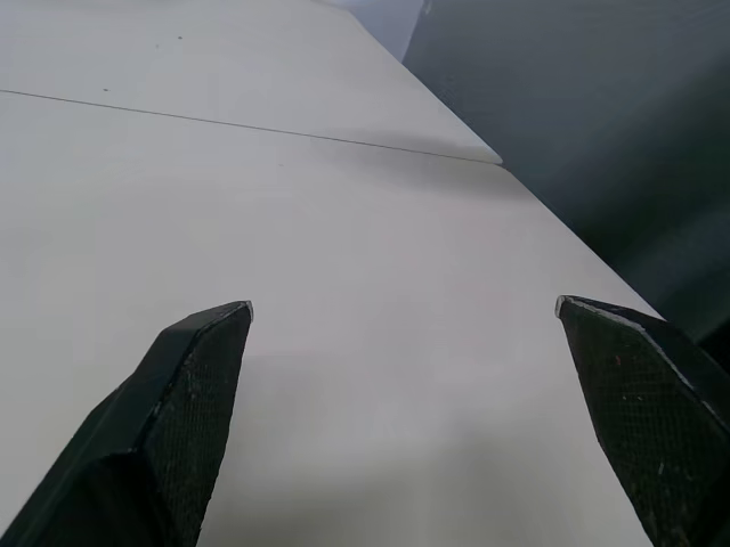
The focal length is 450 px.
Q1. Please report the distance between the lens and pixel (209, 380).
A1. Approximately 0.076 meters

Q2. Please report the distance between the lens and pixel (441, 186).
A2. Approximately 0.308 meters

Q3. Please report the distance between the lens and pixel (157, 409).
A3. Approximately 0.060 meters

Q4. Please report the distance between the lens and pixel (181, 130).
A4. Approximately 0.249 meters

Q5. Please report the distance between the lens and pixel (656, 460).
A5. Approximately 0.068 meters

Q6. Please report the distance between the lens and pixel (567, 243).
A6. Approximately 0.305 meters

